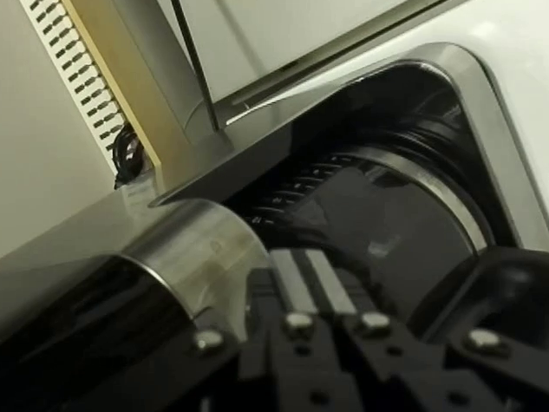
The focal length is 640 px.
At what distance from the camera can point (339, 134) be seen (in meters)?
0.395

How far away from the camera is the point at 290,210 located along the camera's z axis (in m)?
0.340

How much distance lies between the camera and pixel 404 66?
0.369 meters

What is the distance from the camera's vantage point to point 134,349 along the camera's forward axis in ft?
0.626

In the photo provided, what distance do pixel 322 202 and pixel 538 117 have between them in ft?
0.448

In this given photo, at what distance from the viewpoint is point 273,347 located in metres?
0.122

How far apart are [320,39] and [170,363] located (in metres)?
0.538

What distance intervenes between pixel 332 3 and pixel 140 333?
0.465m

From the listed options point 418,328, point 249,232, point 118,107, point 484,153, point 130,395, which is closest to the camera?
point 130,395

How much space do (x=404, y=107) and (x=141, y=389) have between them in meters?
0.304

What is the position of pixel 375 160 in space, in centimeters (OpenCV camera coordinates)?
(5.5, -2.5, 36.9)

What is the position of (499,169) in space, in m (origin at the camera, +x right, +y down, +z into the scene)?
(0.122, -0.020, 0.374)

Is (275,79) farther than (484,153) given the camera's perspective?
Yes

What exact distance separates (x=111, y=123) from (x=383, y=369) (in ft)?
1.796

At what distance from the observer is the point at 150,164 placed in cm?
61.4

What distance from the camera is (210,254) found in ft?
0.710

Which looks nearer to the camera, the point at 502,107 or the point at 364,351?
the point at 364,351

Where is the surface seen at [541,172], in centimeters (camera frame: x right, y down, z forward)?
(15.3, -1.9, 39.7)

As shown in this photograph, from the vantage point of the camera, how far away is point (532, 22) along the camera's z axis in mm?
369

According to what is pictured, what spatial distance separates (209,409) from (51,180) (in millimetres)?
537

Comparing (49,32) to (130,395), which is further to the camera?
(49,32)

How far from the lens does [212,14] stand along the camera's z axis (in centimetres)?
66.5

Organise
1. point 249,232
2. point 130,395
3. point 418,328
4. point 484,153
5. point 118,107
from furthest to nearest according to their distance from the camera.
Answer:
point 118,107
point 484,153
point 418,328
point 249,232
point 130,395
